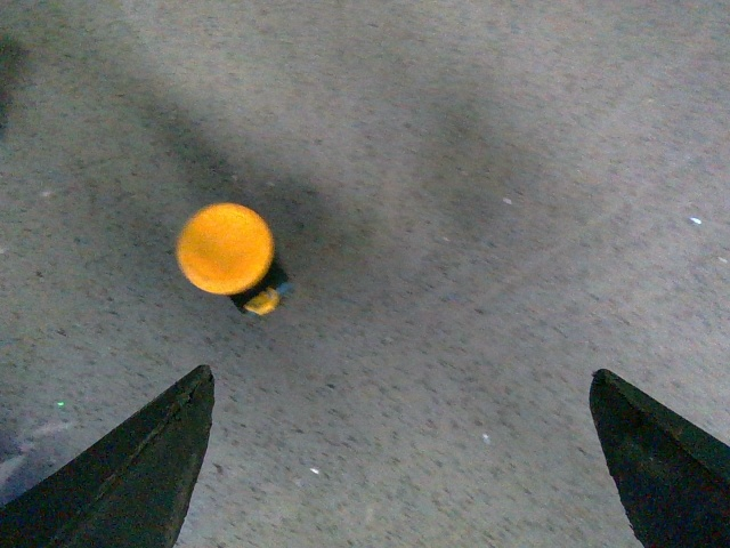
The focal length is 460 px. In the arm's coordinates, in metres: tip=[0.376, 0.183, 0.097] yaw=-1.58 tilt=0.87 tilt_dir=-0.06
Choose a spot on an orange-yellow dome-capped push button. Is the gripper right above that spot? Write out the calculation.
Orange-yellow dome-capped push button: pixel (226, 240)
Where the gripper would land: (361, 417)
Offset right in the picture ~ -0.060 m
Offset up in the picture ~ 0.061 m
Picture right, in the arm's axes = (cos(yaw), sin(yaw)) = (cos(-1.58), sin(-1.58)) = (-0.009, -1.000)
Picture up, in the arm's axes = (-sin(yaw), cos(yaw)) = (1.000, -0.009)
Move = offset right * picture right + offset up * picture up = -0.060 * (-0.009, -1.000) + 0.061 * (1.000, -0.009) = (0.062, 0.059) m
Goal = tip + move = (0.376, 0.183) + (0.062, 0.059) = (0.438, 0.242) m
Length of the move = sqrt(0.062**2 + 0.059**2) = 0.086 m
Lined up (within 0.02 m)? 0.086 >= 0.02, so no
